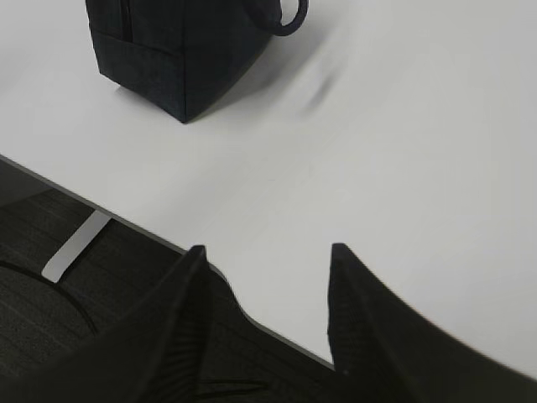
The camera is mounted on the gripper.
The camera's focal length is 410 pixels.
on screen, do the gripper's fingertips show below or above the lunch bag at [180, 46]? below
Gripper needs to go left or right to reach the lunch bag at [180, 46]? left
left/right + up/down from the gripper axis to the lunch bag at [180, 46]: left by 2.9 inches; up by 1.3 inches
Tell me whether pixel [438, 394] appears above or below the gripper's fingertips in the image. below
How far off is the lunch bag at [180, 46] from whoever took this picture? ~14.9 inches
